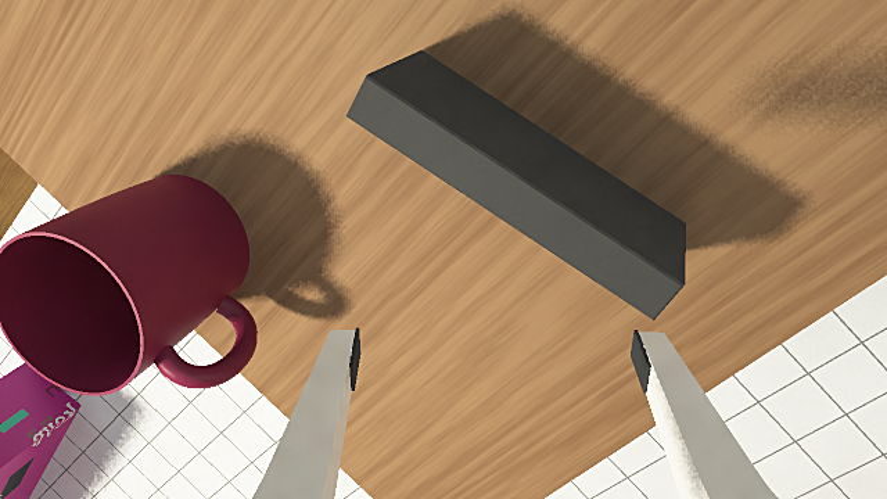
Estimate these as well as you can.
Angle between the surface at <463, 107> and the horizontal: 90°
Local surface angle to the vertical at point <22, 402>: 0°
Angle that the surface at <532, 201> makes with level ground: 0°
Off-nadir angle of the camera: 28°
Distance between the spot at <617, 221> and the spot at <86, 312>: 9.8 inches
